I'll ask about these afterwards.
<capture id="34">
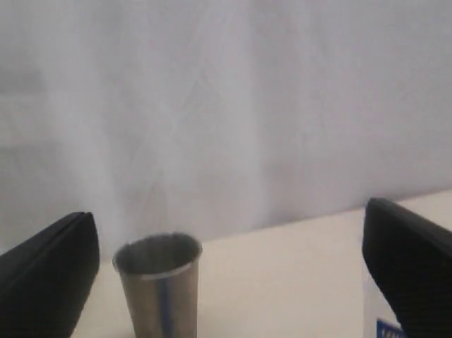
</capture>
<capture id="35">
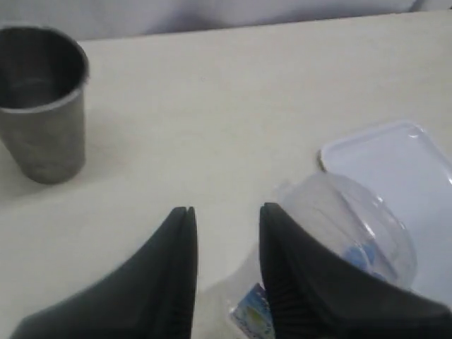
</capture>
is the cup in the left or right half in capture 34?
left
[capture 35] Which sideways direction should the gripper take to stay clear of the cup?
right
